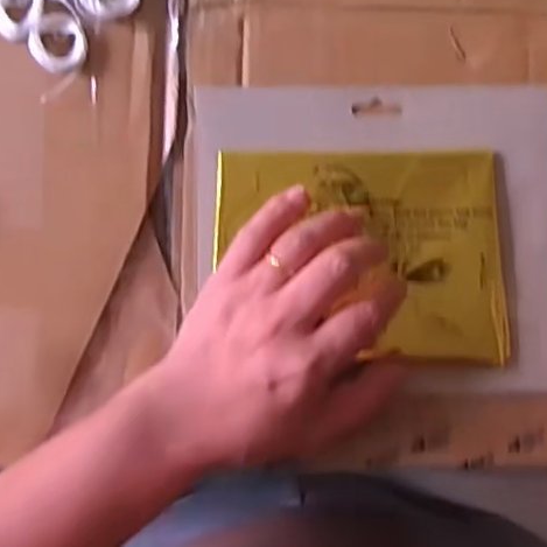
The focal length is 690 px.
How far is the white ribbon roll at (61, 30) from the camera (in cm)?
36.1
